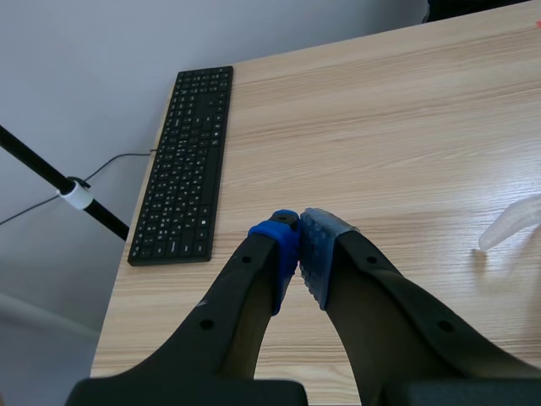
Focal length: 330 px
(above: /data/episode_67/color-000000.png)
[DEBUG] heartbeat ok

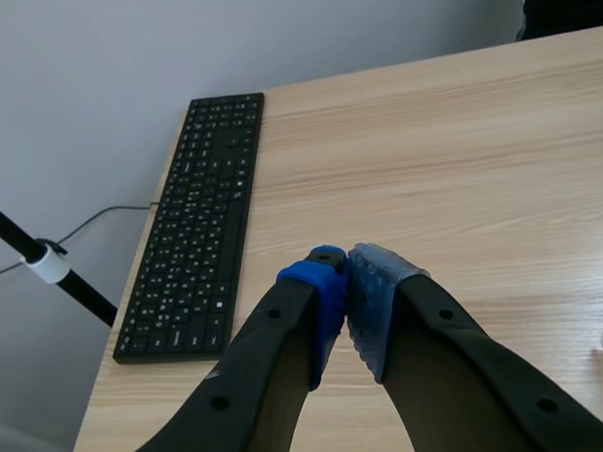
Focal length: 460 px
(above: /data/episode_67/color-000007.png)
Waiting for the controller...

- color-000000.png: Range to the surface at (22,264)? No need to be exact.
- 62cm
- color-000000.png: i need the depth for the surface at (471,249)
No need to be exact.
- 36cm
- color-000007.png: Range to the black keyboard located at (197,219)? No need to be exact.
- 53cm
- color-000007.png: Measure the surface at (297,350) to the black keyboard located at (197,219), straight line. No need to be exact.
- 46cm
